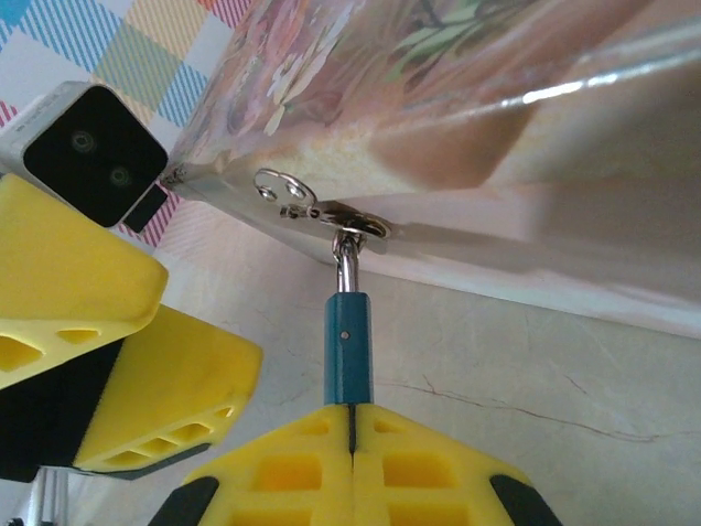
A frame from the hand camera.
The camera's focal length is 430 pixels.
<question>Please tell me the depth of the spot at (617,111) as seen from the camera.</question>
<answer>Relative to the camera, the spot at (617,111) sits at a depth of 1.6 inches.</answer>
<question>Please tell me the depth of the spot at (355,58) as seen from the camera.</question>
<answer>Relative to the camera, the spot at (355,58) sits at a depth of 3.1 inches.</answer>
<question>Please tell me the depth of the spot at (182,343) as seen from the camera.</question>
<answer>Relative to the camera, the spot at (182,343) sits at a depth of 5.3 inches.</answer>
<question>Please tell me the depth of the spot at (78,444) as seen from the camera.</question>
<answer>Relative to the camera, the spot at (78,444) sits at a depth of 5.0 inches.</answer>
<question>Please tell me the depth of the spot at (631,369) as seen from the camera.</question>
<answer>Relative to the camera, the spot at (631,369) sits at a depth of 3.9 inches.</answer>
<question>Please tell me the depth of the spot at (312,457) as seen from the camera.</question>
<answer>Relative to the camera, the spot at (312,457) sits at a depth of 2.8 inches.</answer>
